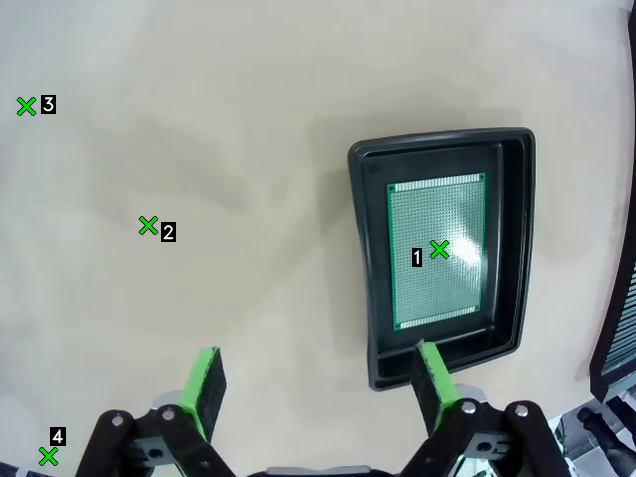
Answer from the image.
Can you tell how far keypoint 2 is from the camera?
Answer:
Roughly 235 mm.
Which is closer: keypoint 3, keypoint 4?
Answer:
Keypoint 3.
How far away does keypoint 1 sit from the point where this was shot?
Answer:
Roughly 265 mm.
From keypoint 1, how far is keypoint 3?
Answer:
Roughly 342 mm.
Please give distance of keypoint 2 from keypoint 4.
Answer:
Roughly 387 mm.
